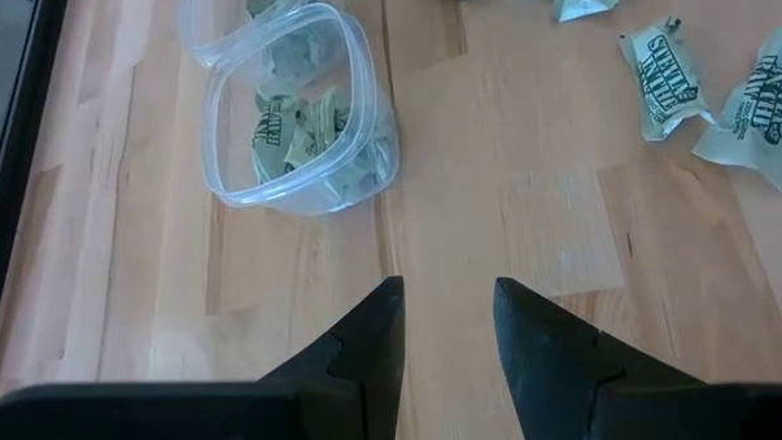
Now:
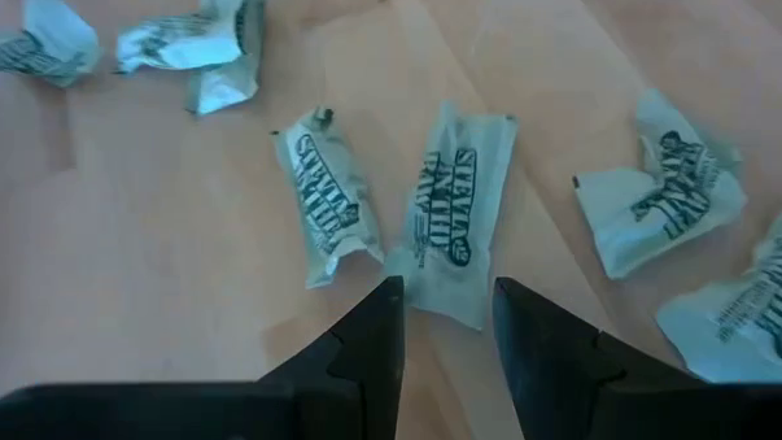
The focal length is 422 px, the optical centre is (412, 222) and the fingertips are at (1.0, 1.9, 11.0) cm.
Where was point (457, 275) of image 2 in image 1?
[766, 150]
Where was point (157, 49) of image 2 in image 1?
out of view
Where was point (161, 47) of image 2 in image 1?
out of view
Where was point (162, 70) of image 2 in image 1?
out of view
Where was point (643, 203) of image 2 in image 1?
out of view
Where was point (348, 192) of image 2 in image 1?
[690, 79]
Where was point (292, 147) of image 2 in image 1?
[641, 45]
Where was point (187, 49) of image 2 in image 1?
out of view
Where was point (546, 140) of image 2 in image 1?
out of view
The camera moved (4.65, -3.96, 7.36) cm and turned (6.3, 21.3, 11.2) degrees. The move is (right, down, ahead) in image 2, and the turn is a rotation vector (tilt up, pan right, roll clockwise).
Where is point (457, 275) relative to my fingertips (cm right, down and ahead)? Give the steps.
In image 1: (766, 150)
Lens distortion: small
Corrected for the turn = (766, 150) rotated by (-6.3, -21.3, -11.2) degrees = (541, 166)
Shift in y = 166 - 275 = -109 px
Pixels from centre = 166 - 222 = -56 px
Depth = (focal length × move down - pixels from centre × move ahead) / shift = (422 × (-3.96) - (-56) × 7.36) / (-109) = (-1671.12 - (-412.16)) / (-109) = -1258.96 / (-109) = 11.6 cm
Right of the camera = (x - centre x) × depth / focal length = (457 - 412) × 11.6 / 422 = 1.2 cm
Down from the camera = (y - centre y) × depth / focal length = (275 - 222) × 11.6 / 422 = 1.5 cm
From the fingertips = (right, down, depth) - fingertips = (1.2, 1.5, 11.6) - (1.0, 1.9, 11.0) = (0.2, -0.4, 0.6) cm
Between the fingers? maybe
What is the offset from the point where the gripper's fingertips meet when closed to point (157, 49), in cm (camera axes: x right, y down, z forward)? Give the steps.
In image 1: out of view, so can't triangulate
Estimated depth ≈ 13.6 cm
Right of the camera = (x - centre x) × depth / focal length = (157 - 412) × 13.6 / 422 = -8.2 cm
Down from the camera = (y - centre y) × depth / focal length = (49 - 222) × 13.6 / 422 = -5.6 cm
From the fingertips = (right, down, depth) - fingertips = (-8.2, -5.6, 13.6) - (1.0, 1.9, 11.0) = (-9.2, -7.5, 2.6) cm
Between the fingers? no
